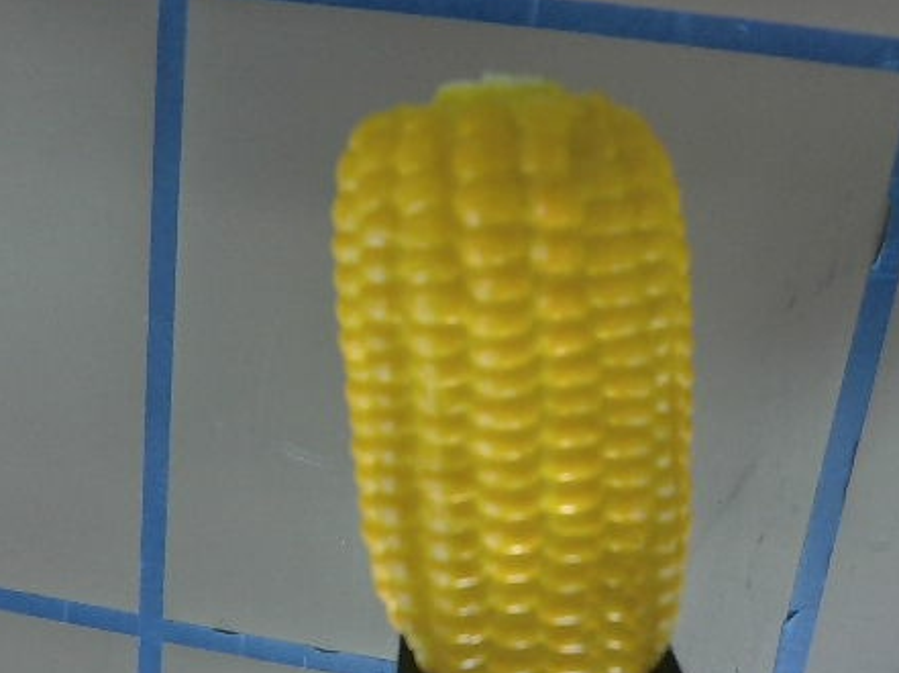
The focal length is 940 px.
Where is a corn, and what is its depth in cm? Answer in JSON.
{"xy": [512, 237], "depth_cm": 12.1}
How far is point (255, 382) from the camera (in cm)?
33.4
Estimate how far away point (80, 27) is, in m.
0.311
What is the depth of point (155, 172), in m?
0.320
